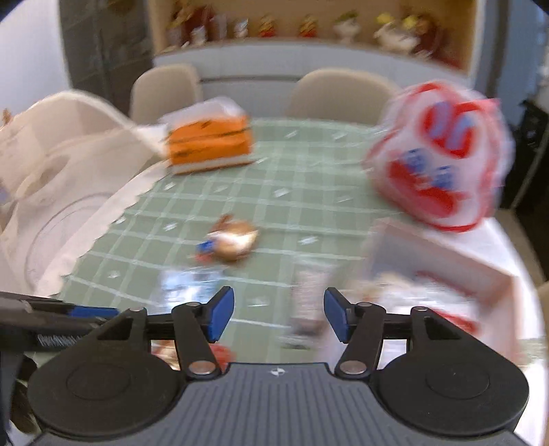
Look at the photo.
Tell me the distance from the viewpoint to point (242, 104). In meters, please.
The camera is 1.211 m from point (242, 104).
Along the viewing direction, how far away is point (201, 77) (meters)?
The depth is 1.140 m.
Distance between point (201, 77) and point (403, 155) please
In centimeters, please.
Roughly 123.1 cm in a straight line.
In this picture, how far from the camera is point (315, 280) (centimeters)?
About 28.0 cm.
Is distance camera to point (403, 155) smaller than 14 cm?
nope
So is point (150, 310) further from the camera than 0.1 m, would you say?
yep
